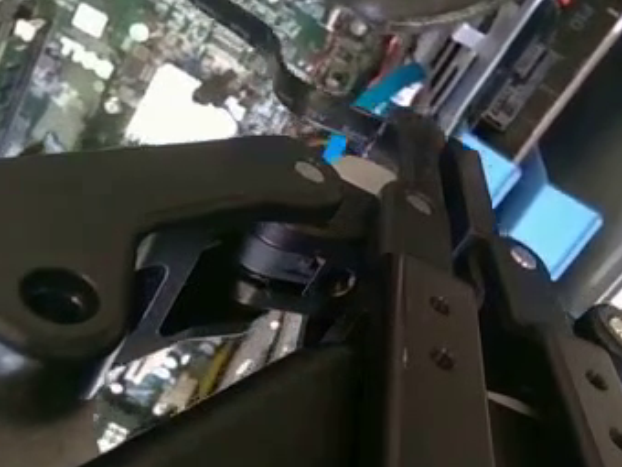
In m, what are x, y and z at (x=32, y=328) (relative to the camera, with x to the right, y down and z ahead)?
(-0.025, 0.009, 0.070)

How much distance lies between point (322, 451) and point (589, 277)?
17.8 cm

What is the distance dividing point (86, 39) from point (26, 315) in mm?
311

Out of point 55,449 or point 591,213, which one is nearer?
point 55,449

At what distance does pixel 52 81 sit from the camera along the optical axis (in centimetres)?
36.8

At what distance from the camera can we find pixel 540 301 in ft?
0.371

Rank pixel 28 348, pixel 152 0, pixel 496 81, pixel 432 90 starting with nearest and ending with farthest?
pixel 28 348 → pixel 496 81 → pixel 432 90 → pixel 152 0

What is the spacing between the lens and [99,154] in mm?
95

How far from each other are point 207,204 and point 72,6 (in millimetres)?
289

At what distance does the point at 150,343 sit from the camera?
0.334 feet

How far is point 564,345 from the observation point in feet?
0.317

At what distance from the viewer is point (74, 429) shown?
7.4 centimetres

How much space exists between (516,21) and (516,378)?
0.435ft

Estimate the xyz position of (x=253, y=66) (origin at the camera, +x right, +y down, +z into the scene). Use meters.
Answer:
(-0.027, -0.079, 0.346)

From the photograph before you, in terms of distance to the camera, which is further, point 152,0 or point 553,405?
point 152,0

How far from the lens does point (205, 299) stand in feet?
0.354

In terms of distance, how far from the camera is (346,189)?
122 mm

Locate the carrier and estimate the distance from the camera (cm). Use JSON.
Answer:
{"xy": [551, 222], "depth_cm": 21.2}
